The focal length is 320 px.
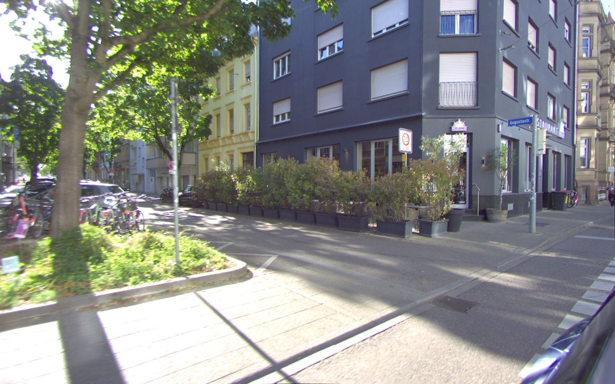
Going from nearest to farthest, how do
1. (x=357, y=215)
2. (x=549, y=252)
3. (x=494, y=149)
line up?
(x=549, y=252), (x=357, y=215), (x=494, y=149)

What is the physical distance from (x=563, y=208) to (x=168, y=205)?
2414 centimetres

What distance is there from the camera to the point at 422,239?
8.40 meters

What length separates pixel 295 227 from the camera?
35.5ft

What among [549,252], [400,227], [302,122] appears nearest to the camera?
[549,252]

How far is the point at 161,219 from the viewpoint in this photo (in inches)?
537

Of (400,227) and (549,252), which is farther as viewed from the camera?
(400,227)

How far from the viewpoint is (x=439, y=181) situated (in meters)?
9.70

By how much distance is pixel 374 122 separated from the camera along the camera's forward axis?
1430cm

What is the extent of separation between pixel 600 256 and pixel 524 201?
27.9 feet

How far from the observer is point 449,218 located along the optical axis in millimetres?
9570

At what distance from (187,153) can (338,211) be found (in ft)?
71.4

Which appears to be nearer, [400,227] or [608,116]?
[400,227]

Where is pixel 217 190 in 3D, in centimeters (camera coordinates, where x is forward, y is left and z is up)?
(1659, 450, -13)

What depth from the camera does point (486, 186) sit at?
1239 centimetres

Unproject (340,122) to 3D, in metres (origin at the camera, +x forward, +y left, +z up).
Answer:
(16.01, -1.87, 3.19)

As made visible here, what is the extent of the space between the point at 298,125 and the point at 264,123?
375cm

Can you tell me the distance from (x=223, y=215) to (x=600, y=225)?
15367mm

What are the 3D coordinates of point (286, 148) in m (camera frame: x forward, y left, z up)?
(19.24, 1.03, 2.35)

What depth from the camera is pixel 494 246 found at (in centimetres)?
771

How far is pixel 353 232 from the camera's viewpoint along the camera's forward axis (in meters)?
9.54

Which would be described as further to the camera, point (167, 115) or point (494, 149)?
point (167, 115)

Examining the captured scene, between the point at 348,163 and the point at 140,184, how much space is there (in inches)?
1537
